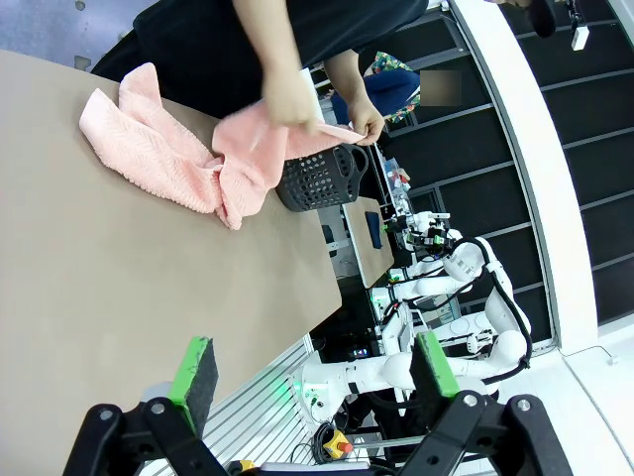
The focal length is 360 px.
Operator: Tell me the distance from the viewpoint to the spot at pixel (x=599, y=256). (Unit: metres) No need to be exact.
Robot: The depth is 3.58 metres.
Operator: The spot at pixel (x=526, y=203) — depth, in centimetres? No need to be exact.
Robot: I'd say 404 centimetres.
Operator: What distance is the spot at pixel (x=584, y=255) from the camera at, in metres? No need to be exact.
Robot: 3.64 metres.
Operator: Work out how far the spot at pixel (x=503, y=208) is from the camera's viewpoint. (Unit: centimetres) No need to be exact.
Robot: The camera is 419 centimetres from the spot at pixel (x=503, y=208).
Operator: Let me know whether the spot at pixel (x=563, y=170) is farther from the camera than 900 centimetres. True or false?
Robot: False.
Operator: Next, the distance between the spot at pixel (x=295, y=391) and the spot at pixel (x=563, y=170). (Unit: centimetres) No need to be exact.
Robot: It comes to 425 centimetres.
